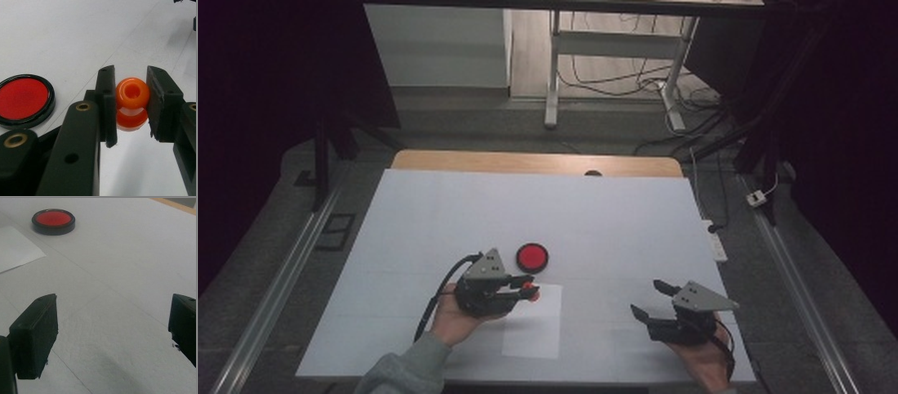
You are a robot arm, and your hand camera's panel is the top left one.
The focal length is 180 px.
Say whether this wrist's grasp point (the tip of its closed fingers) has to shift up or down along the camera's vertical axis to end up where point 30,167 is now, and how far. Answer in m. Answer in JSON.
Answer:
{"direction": "down", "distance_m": 0.027}

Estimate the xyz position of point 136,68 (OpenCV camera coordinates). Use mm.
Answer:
(57, -42, 253)

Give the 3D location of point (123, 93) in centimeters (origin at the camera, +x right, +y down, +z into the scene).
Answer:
(1.5, -0.3, 10.1)

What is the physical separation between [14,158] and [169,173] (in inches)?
6.29

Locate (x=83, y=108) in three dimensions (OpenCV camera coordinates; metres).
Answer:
(-0.006, 0.005, 0.082)

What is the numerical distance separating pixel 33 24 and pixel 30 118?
18.4cm

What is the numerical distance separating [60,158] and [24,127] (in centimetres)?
14.9

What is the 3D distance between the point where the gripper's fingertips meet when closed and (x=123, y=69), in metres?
0.15

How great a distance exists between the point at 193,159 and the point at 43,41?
268 millimetres

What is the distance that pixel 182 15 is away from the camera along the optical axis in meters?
0.35

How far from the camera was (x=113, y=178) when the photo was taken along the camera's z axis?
16.7 centimetres

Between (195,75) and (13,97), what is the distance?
244mm

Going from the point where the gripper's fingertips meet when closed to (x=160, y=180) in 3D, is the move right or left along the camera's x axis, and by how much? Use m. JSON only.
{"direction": "right", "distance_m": 0.044}

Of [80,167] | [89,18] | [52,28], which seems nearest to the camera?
[80,167]

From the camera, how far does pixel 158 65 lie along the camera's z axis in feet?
0.85

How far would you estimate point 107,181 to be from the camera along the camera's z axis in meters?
0.17

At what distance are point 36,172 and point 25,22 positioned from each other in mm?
301

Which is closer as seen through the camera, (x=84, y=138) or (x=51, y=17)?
(x=84, y=138)

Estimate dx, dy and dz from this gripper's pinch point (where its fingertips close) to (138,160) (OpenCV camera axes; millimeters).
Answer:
(24, 68, 71)

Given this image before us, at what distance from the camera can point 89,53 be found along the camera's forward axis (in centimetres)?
26.8

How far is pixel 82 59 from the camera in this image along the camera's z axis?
0.855 ft

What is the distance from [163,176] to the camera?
0.550 ft

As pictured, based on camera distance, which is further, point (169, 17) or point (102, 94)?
point (169, 17)

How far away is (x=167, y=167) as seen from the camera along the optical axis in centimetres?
17.3

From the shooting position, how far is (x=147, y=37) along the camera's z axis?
0.30 m

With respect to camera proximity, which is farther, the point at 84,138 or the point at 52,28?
the point at 52,28

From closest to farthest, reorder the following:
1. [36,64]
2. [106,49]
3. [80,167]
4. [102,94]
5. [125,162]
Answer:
[80,167]
[102,94]
[125,162]
[36,64]
[106,49]
